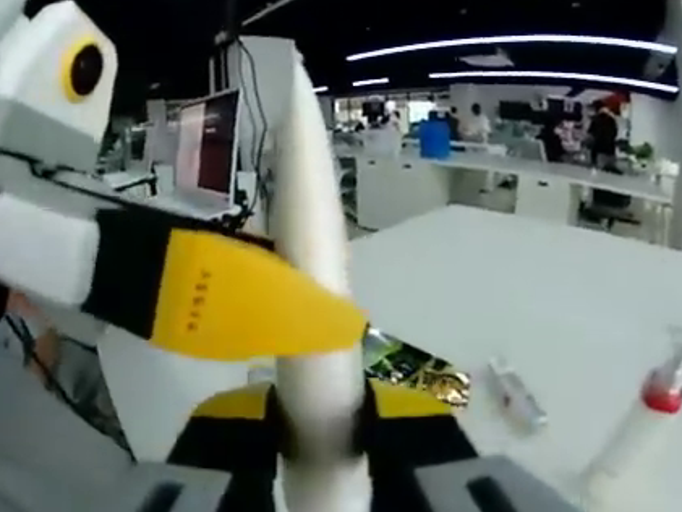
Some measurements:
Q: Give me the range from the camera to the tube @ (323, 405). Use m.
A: About 0.09 m from the camera.
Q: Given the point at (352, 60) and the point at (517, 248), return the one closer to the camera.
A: The point at (517, 248) is in front.
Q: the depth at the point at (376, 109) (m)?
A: 5.22 m, roughly.
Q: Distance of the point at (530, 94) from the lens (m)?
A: That's 4.48 m.
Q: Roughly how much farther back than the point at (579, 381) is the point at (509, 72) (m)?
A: 4.35 m behind.
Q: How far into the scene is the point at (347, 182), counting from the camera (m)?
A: 3.50 m or so.
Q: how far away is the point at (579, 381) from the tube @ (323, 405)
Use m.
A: I get 0.40 m.
